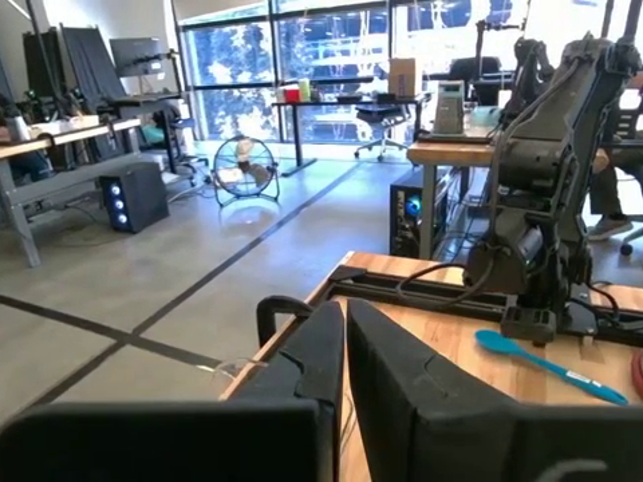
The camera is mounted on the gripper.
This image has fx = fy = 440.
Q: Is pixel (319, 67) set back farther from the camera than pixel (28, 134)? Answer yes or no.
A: yes
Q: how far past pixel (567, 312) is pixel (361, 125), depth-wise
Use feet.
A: Estimated 14.0 feet.
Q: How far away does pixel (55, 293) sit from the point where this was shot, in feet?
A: Pixel (55, 293) sits about 8.7 feet away.
